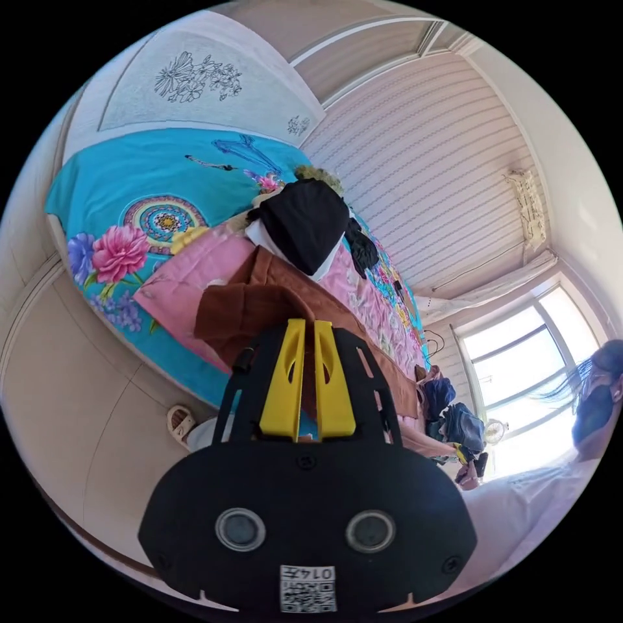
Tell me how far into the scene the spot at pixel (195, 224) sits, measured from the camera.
The z-distance from the camera to the spot at pixel (195, 224) is 0.35 meters.

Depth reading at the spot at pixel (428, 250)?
Relative to the camera, the spot at pixel (428, 250) sits at a depth of 1.98 meters.

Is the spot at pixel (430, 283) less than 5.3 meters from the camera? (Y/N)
Y

